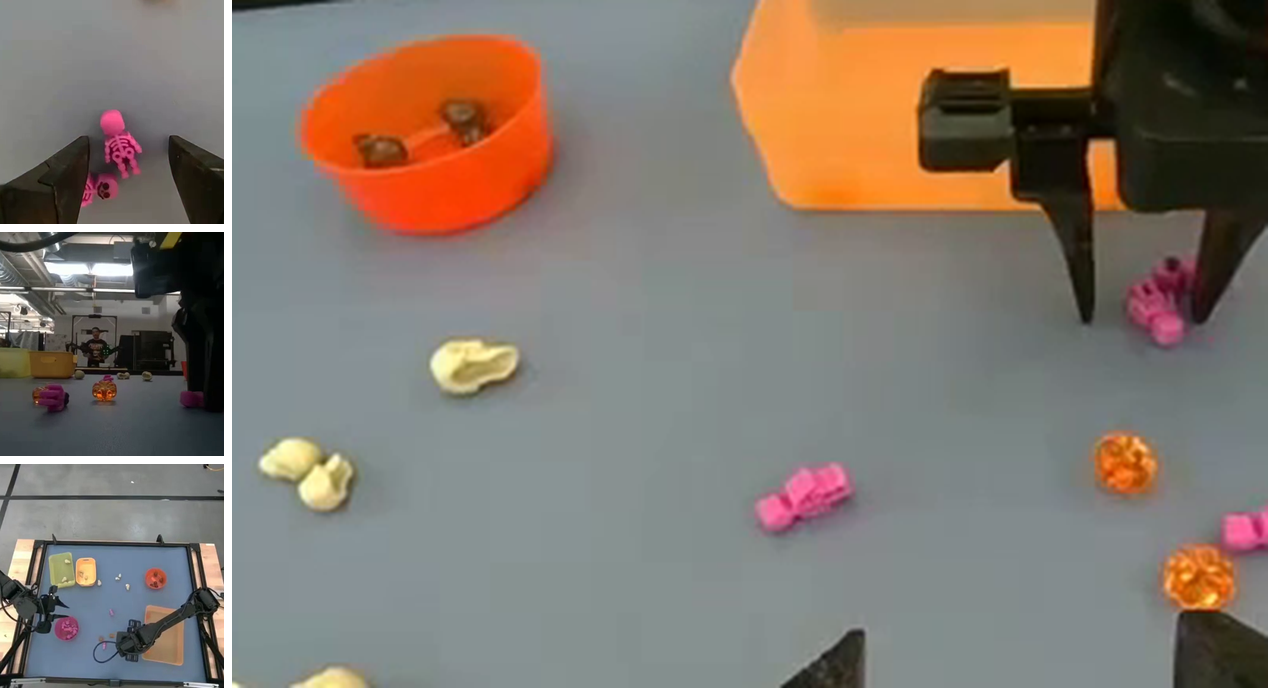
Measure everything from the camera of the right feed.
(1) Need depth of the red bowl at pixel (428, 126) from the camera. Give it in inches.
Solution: The camera is 21.3 in from the red bowl at pixel (428, 126).
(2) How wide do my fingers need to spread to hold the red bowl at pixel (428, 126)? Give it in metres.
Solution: 0.113 m wide.
